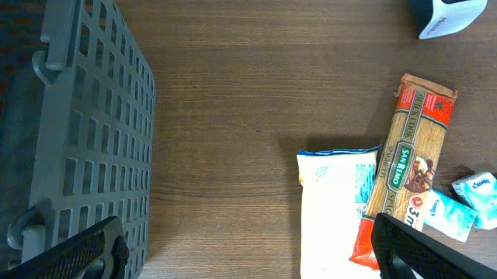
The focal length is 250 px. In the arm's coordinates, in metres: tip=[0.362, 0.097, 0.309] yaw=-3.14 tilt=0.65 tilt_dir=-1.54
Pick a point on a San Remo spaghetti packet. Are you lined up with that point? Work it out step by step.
San Remo spaghetti packet: pixel (425, 101)
Going straight down, the gripper lands at: (252, 198)
Error right in the picture ≈ 0.275 m
Error up in the picture ≈ 0.157 m
Picture right, in the arm's axes = (cos(yaw), sin(yaw)) = (cos(-3.14), sin(-3.14)) = (-1.000, -0.002)
Picture up, in the arm's axes = (-sin(yaw), cos(yaw)) = (0.002, -1.000)
Move = error right × picture right + error up × picture up = 0.275 × (-1.000, -0.002) + 0.157 × (0.002, -1.000) = (-0.275, -0.158) m
Target = tip + move = (0.362, 0.097) + (-0.275, -0.158) = (0.087, -0.061) m
Distance to move = √((-0.275)² + (-0.158)²) = 0.317 m
Lined up (within 0.02 m)? 0.317 ≥ 0.02, so no
